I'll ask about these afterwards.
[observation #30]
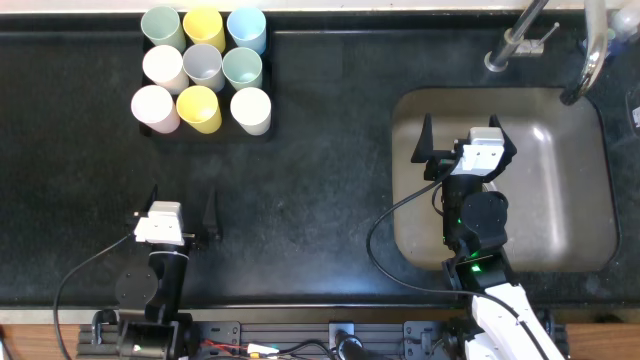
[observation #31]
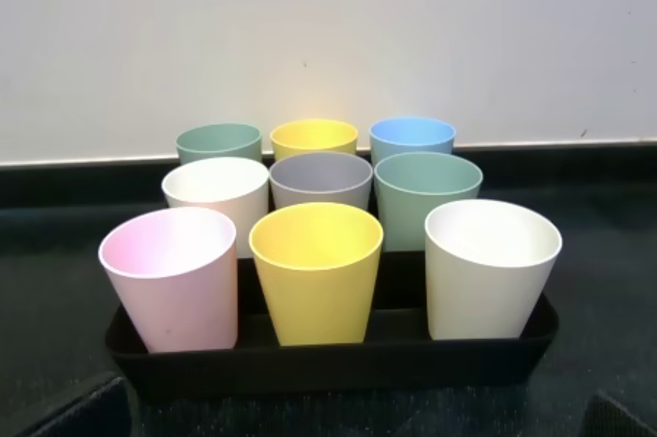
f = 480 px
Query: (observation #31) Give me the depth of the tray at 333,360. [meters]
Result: 0.271 m
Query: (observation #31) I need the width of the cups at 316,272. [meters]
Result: 0.064 m
